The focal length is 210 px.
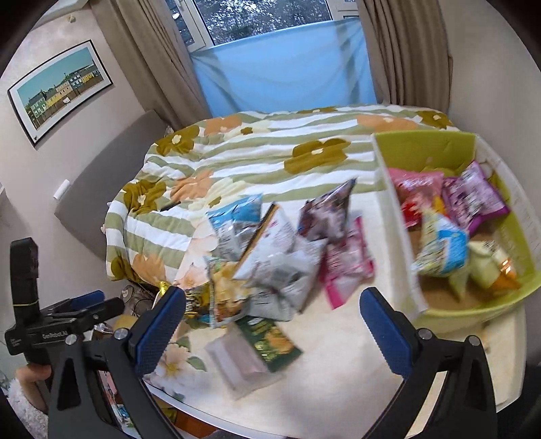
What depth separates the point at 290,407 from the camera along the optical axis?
18.7cm

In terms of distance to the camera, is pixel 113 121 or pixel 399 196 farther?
pixel 113 121

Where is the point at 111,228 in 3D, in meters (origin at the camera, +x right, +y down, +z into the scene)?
(-0.638, -0.006, 0.653)

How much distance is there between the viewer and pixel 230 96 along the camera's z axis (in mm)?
1204

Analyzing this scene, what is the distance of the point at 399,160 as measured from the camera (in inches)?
11.18

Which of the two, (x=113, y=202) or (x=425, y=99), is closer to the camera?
(x=113, y=202)

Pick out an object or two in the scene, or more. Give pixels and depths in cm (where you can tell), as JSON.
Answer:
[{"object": "green box", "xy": [450, 304]}, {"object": "dark green packet", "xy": [271, 341], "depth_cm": 23.9}, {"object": "green striped floral quilt", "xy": [254, 155], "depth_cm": 84.1}, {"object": "blue window cover", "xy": [284, 68]}]

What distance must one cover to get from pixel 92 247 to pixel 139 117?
883 mm

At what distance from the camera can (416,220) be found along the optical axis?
25.2 centimetres

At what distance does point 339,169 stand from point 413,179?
1.273 feet

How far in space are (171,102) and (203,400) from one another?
150.9 cm

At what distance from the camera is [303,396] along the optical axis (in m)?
0.192

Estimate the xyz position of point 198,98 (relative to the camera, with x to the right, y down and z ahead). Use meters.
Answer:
(-0.478, -0.875, 1.122)

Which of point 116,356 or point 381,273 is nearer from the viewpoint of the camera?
point 116,356

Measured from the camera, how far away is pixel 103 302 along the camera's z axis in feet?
0.483

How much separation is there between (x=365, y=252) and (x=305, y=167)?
0.501m

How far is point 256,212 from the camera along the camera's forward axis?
1.063 feet

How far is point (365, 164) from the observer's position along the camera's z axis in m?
0.599
